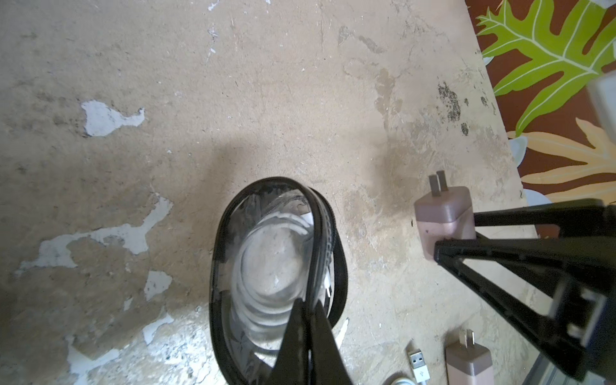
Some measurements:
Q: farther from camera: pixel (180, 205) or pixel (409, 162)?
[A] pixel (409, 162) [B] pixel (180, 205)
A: A
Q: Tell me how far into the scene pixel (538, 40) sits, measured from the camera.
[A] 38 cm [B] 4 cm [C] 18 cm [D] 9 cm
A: A
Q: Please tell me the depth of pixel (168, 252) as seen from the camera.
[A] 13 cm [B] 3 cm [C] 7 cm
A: A
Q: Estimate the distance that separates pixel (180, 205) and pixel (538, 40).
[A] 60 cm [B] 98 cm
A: A
